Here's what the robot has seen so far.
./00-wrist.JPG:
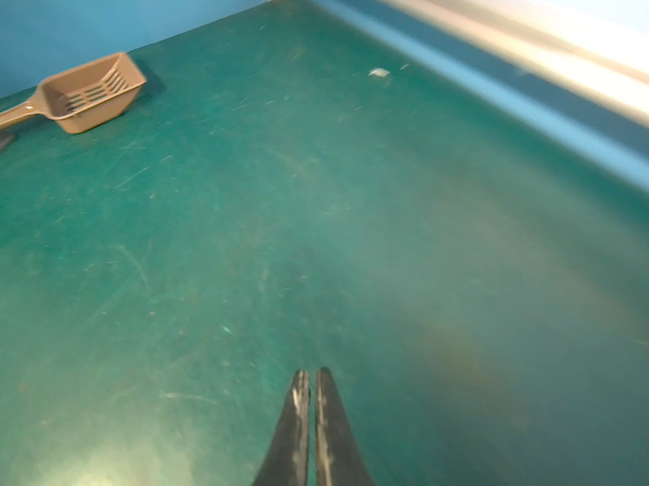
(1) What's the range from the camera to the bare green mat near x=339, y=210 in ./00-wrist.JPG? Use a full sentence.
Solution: Seen from the camera, the bare green mat near x=339, y=210 in ./00-wrist.JPG lies at a depth of 9.5 in.
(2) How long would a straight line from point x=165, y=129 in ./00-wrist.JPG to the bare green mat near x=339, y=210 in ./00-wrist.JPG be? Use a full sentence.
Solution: The distance of point x=165, y=129 in ./00-wrist.JPG from the bare green mat near x=339, y=210 in ./00-wrist.JPG is about 8.3 in.
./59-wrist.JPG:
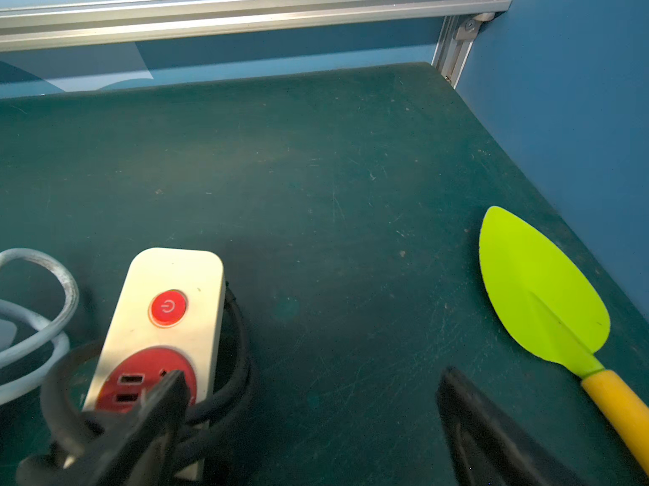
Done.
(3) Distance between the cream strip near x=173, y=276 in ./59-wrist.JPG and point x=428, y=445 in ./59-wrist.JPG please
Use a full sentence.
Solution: The straight-line distance between the cream strip near x=173, y=276 in ./59-wrist.JPG and point x=428, y=445 in ./59-wrist.JPG is 6.2 in.
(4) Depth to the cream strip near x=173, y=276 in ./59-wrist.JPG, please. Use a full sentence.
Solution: The cream strip near x=173, y=276 in ./59-wrist.JPG is at a depth of 5.4 in.
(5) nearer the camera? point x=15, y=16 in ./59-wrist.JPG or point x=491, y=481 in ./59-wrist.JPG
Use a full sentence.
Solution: Point x=15, y=16 in ./59-wrist.JPG and point x=491, y=481 in ./59-wrist.JPG differ in depth, and the closer of them is point x=491, y=481 in ./59-wrist.JPG.
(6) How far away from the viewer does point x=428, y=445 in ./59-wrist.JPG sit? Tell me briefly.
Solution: The scene depth at point x=428, y=445 in ./59-wrist.JPG is 6.3 in.
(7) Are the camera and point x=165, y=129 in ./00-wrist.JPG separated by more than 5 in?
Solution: yep
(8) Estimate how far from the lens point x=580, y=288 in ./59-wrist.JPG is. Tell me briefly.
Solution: The camera is separated from point x=580, y=288 in ./59-wrist.JPG by 8.4 in.
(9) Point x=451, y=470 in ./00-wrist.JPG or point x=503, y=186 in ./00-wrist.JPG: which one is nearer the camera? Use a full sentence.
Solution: Of point x=451, y=470 in ./00-wrist.JPG and point x=503, y=186 in ./00-wrist.JPG, the camera is closer to point x=451, y=470 in ./00-wrist.JPG.
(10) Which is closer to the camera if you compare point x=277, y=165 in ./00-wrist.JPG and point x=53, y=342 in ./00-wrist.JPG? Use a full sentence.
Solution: For point x=277, y=165 in ./00-wrist.JPG versus point x=53, y=342 in ./00-wrist.JPG, closer to the camera is point x=53, y=342 in ./00-wrist.JPG.
